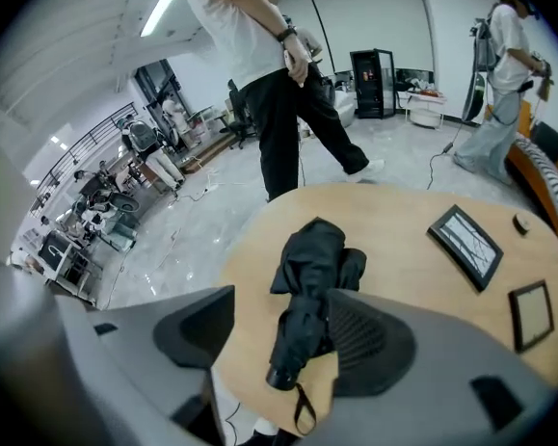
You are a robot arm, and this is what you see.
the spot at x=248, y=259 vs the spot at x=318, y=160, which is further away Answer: The spot at x=318, y=160, it's more distant.
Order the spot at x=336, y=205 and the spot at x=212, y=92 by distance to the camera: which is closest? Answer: It looks like the spot at x=336, y=205 is nearer.
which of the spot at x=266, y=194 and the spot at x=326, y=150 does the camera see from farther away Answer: The spot at x=326, y=150 lies farther out.
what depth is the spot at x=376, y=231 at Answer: It's about 0.24 meters away.
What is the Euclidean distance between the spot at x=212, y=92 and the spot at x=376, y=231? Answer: Just about 4.42 meters.
